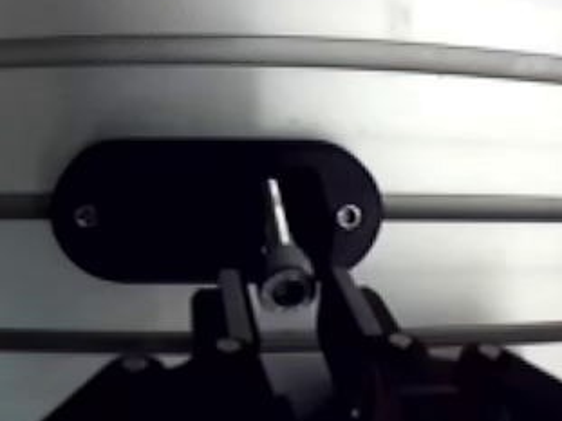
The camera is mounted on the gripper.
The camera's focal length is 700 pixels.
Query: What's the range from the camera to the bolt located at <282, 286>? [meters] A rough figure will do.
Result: 0.18 m
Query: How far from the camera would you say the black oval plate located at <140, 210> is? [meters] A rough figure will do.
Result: 0.21 m
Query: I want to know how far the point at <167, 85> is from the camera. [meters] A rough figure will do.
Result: 0.21 m
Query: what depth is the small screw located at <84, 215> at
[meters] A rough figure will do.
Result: 0.21 m
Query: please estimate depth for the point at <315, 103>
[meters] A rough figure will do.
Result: 0.22 m
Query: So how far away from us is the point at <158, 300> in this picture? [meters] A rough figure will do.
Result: 0.23 m
